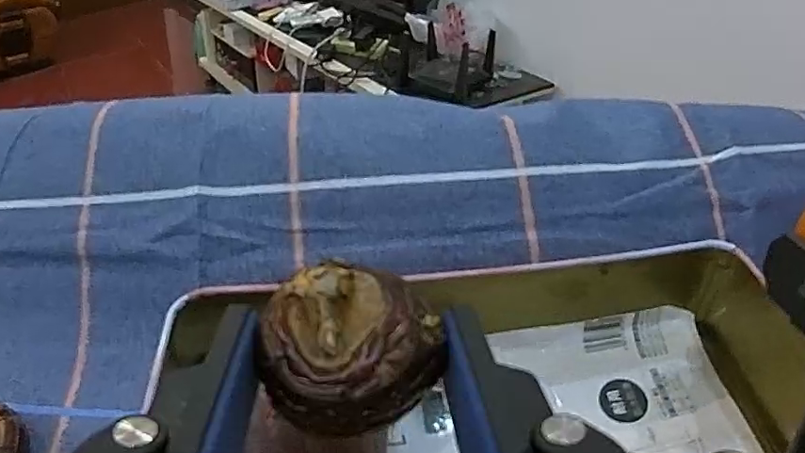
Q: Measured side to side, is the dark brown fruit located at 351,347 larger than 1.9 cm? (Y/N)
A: Y.
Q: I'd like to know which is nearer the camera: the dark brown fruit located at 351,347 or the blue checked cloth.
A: Pretty sure it's the dark brown fruit.
